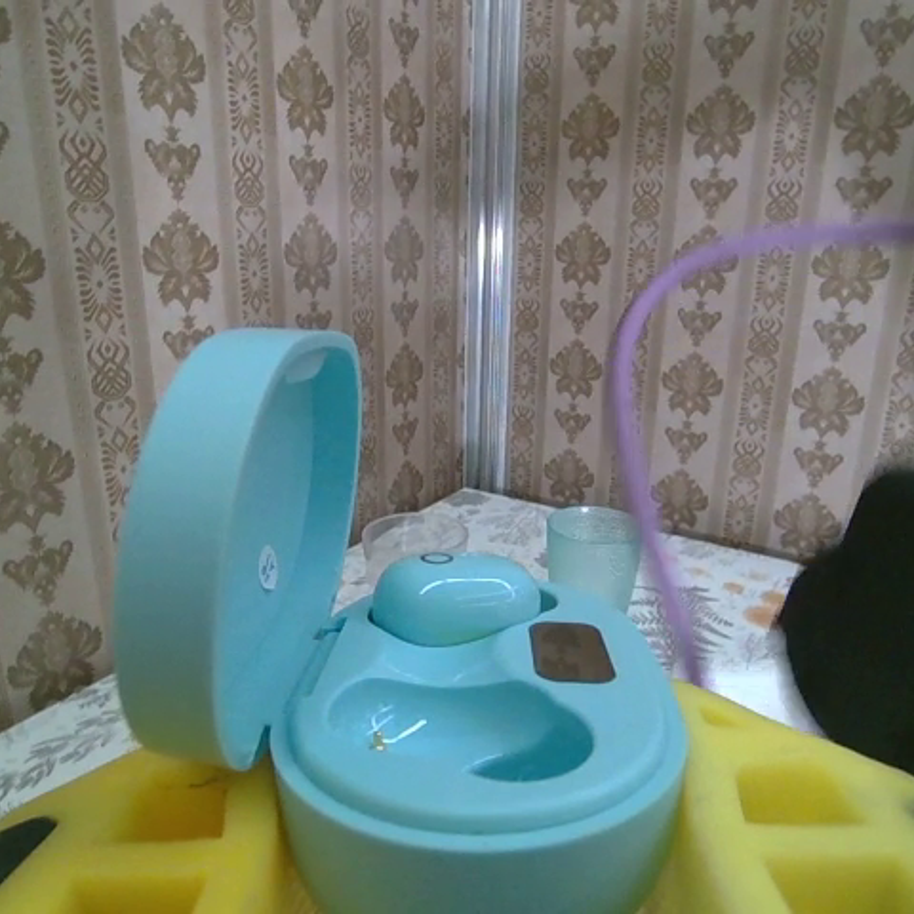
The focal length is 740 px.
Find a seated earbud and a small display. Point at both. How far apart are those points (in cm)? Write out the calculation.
Seated earbud: pixel (437, 598), depth ≈ 8.5 cm
Small display: pixel (568, 648), depth ≈ 8.1 cm
Offset across the image ≈ 1.5 cm
Depth offset = 8.5 − 8.1 = 0.4 cm
Straight-line distance = √(offset across the image² + depth offset²) = √(1.5² + 0.4²) = 1.6 cm
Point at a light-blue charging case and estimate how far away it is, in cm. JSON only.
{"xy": [457, 779], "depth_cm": 5.7}
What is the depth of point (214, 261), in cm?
58.8
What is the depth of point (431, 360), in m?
0.875
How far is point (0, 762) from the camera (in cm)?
45.6
